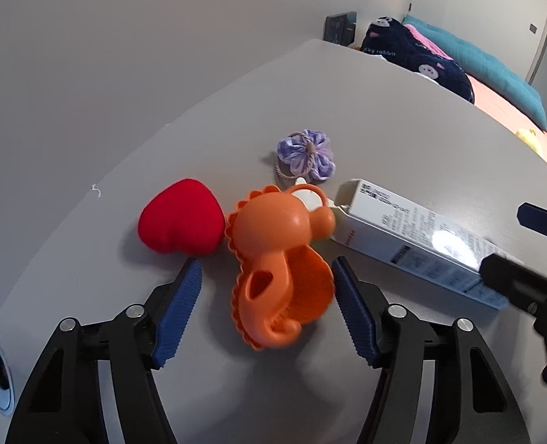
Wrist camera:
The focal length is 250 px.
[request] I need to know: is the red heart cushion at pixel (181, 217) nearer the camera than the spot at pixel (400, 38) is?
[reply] yep
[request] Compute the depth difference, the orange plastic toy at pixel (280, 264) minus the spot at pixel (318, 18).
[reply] -20.0 cm
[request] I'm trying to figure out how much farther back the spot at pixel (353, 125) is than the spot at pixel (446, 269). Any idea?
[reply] 8.7 cm
